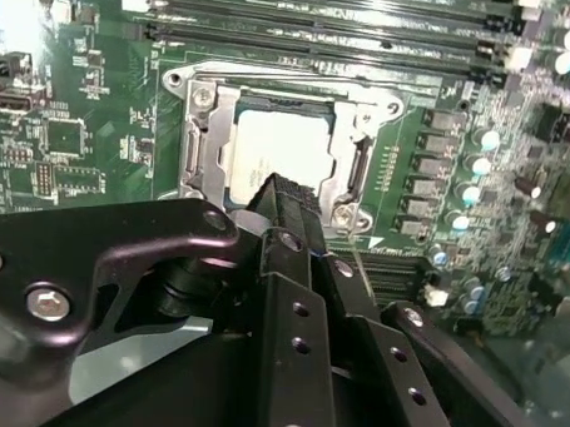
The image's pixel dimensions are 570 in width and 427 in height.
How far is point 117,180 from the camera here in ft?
0.73

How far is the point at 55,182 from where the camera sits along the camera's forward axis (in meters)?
0.22

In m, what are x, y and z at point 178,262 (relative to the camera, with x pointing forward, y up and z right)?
(0.107, -0.011, -0.023)

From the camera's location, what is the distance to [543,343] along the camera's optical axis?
0.916ft

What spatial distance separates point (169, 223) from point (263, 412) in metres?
0.05

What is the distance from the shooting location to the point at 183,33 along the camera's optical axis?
19.7 centimetres

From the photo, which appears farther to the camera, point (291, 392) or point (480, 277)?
point (480, 277)

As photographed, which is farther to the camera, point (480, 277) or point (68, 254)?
point (480, 277)

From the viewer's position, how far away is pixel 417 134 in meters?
0.23

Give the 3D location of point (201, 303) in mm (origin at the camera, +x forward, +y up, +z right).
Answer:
(112, -21, -19)

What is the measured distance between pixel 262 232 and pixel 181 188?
0.10 m

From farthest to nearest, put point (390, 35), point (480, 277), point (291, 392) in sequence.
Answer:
point (480, 277), point (390, 35), point (291, 392)

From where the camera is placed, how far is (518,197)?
0.819 feet

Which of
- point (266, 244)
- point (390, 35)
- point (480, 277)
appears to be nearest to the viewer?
point (266, 244)

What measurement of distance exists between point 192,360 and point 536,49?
8.17 inches

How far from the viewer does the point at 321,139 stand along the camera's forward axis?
21.7 cm

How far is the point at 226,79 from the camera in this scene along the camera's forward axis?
207mm

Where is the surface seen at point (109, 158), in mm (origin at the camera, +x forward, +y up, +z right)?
(217, 24, -78)

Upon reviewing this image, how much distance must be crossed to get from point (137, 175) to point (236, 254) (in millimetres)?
122

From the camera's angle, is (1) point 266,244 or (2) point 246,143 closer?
(1) point 266,244

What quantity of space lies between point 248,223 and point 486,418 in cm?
7.5

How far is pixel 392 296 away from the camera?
263mm
